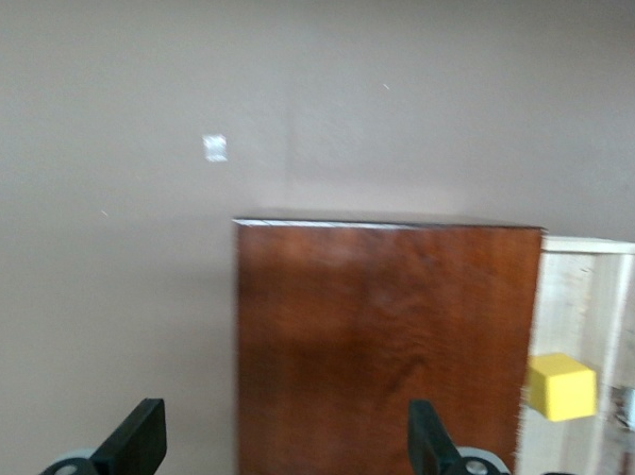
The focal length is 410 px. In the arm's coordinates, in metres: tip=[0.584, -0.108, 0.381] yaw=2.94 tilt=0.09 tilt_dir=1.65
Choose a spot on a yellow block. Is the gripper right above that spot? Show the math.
Yellow block: at (562, 386)
Spot straight below the gripper: (295, 296)
Gap right in the image ≈ 0.260 m
Gap up in the image ≈ -0.109 m
Image right, in the arm's axes = (cos(yaw), sin(yaw)) = (cos(2.94), sin(2.94)) = (-0.980, 0.200)
Image up, in the arm's axes = (-sin(yaw), cos(yaw)) = (-0.200, -0.980)
Move = gap right × image right + gap up × image up = 0.260 × (-0.980, 0.200) + (-0.109) × (-0.200, -0.980) = (-0.233, 0.159) m
New position = tip + move = (0.584, -0.108) + (-0.233, 0.159) = (0.351, 0.051) m
Length of the move = √((-0.233)² + 0.159²) = 0.282 m
Lined up (within 0.02 m)? 0.282 ≥ 0.02, so no
